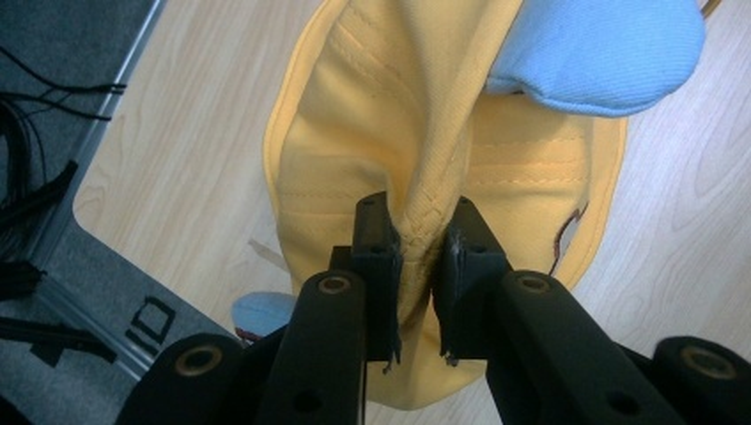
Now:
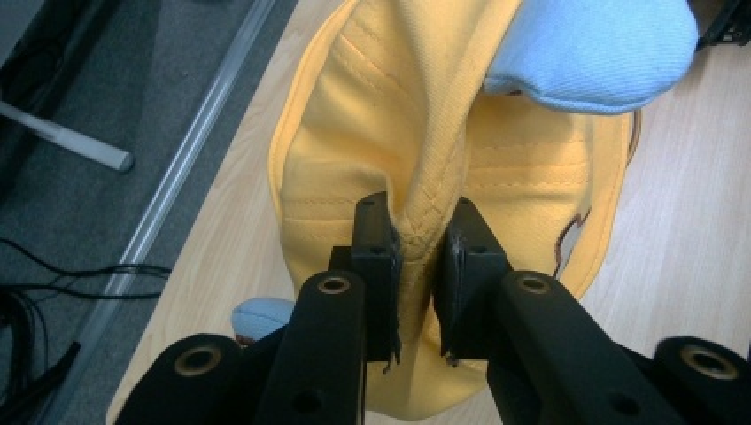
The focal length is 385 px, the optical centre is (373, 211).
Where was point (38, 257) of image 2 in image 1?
[25, 65]
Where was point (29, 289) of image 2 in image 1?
[19, 99]
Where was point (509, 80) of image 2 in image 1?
moved
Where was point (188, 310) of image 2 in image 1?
[169, 90]
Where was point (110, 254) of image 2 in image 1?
[105, 72]
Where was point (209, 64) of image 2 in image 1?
out of view
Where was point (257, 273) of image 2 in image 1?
[260, 50]
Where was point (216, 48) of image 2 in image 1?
out of view
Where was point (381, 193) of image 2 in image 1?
moved
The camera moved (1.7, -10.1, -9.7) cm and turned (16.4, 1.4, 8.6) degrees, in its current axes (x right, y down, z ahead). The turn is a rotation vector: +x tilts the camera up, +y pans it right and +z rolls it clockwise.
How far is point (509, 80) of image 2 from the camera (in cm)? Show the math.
In image 1: it moved, so can't triangulate
Estimated depth ≈ 8.1 cm
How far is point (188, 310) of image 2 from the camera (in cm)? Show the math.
In image 1: (169, 90)
Lens distortion: small
With the camera's turn undone = (169, 90) rotated by (-16.4, -1.4, -8.6) degrees = (157, 234)
Disparity in y = 234 - 310 = -76 px
Pixels from centre = 234 - 211 = 23 px
Depth = (focal length * move down - pixels from centre * move ahead) / disparity = (385 * (-10.1) - 23 * (-9.7)) / (-76) = (-3888.5 - (-223.1)) / (-76) = -3665.4 / (-76) = 48.2 cm
